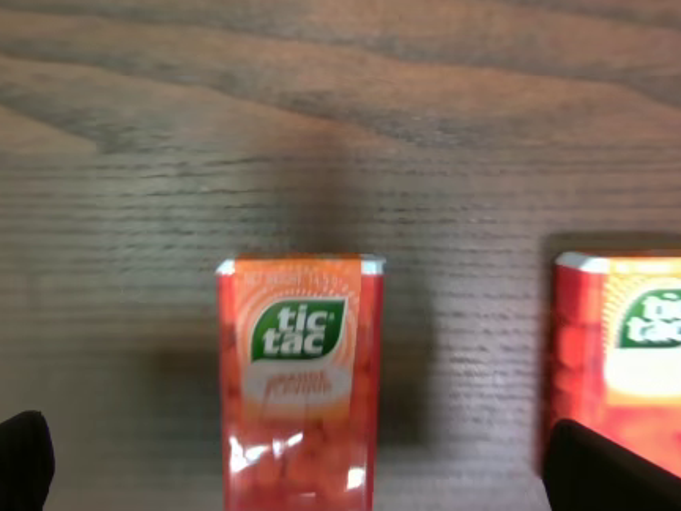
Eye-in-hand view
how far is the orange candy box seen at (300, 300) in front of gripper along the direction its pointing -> 27 millimetres
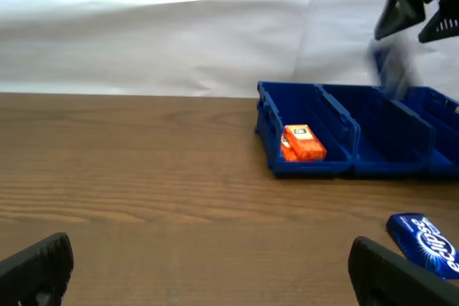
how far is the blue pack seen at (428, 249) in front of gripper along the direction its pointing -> 140 millimetres
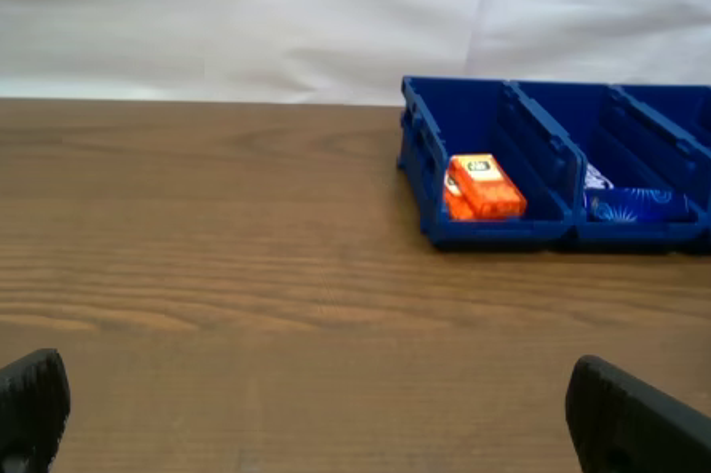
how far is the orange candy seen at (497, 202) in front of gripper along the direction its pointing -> 270 millimetres
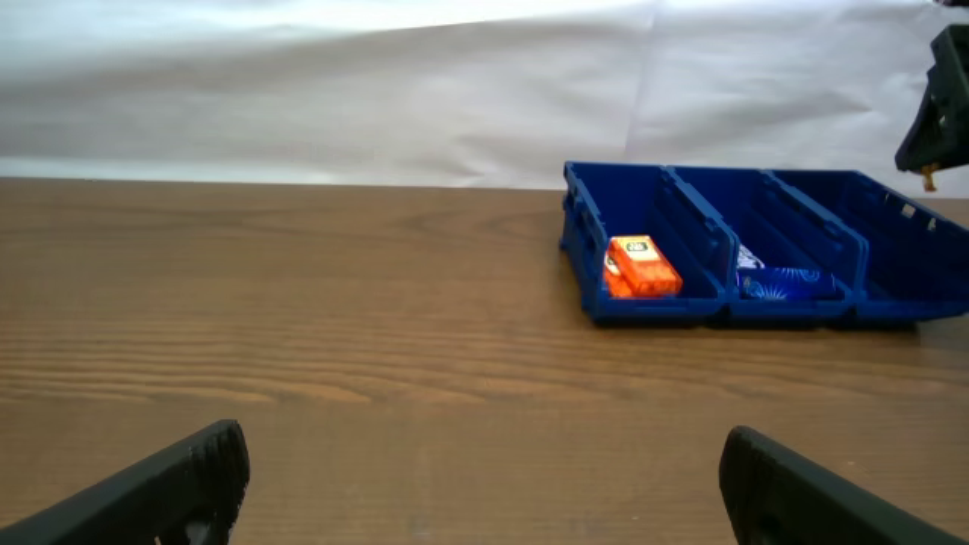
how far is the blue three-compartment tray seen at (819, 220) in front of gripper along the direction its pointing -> 318 millimetres
